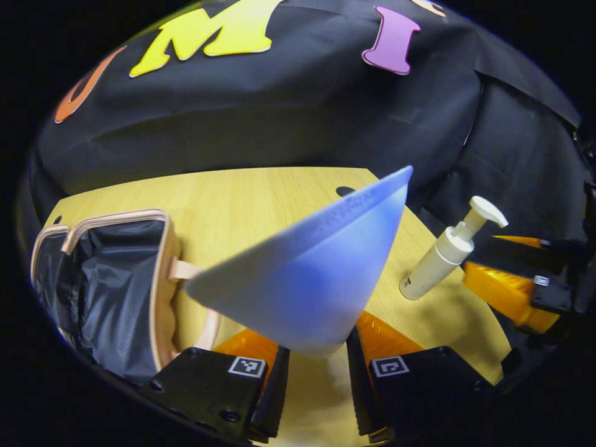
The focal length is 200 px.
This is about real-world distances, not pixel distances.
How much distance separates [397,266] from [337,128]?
370 millimetres

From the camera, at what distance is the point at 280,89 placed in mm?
318

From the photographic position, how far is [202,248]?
28.3 centimetres

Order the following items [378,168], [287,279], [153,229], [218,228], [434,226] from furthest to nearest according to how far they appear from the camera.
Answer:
[434,226] → [378,168] → [218,228] → [153,229] → [287,279]

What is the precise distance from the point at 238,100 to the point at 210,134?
0.103 metres

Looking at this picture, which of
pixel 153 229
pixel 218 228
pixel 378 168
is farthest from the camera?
pixel 378 168

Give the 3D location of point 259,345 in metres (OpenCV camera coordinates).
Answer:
(-0.023, 0.074, 0.086)

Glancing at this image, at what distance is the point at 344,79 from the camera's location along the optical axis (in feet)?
1.029

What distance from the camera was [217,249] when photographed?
0.937 ft

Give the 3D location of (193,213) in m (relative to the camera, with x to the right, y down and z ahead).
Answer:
(-0.201, -0.022, 0.338)

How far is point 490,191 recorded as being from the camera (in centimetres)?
42.0

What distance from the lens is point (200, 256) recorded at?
273 mm

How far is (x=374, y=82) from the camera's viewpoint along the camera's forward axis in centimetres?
32.0

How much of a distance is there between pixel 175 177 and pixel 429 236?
63.0cm

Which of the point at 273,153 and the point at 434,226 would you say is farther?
the point at 434,226

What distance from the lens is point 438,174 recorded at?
23.61 inches

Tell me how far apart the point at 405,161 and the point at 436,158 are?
0.509 ft

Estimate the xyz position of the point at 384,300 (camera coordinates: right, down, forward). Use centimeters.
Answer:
(12.0, 12.5, 24.0)

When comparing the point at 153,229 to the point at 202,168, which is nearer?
the point at 153,229

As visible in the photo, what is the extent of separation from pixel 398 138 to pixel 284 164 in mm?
331

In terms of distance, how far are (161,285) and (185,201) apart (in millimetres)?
249

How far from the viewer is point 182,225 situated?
0.314 m

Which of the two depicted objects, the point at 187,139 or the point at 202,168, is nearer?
the point at 187,139
